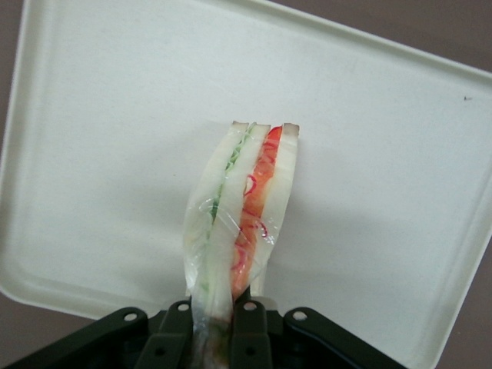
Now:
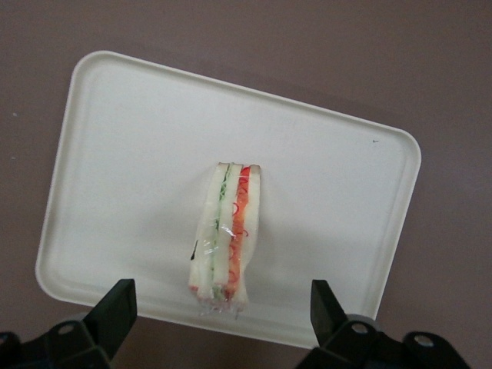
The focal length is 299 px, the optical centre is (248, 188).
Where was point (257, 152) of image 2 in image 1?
[298, 108]
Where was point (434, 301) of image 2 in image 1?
out of view
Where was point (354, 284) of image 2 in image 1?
[419, 296]
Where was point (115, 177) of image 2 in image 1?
[96, 138]
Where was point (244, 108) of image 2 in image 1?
[281, 41]
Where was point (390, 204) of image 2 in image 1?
[479, 189]
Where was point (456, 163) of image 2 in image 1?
out of view
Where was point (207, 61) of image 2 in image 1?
out of view
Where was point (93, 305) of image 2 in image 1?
[66, 310]
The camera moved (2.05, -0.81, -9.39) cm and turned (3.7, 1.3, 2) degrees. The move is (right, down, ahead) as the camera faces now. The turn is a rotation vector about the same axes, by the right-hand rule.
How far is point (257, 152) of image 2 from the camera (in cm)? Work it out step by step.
Same point in image 1: (298, 108)
Lens distortion: small
Without the rotation = (298, 108) rotated by (-3.7, -1.3, -2) degrees = (288, 127)
Shift in x = 288 - 257 = 31 px
Pixels from centre = 288 - 248 = 40 px
Depth = (focal length · move right - pixels from centre · move ahead) / shift = (299 · 2.05 - 40 · (-9.39)) / 31 = (612.95 - (-375.6)) / 31 = 988.55 / 31 = 31.9 cm
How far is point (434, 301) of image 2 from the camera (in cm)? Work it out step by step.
Same point in image 1: out of view, so can't triangulate
Estimated depth ≈ 35.5 cm
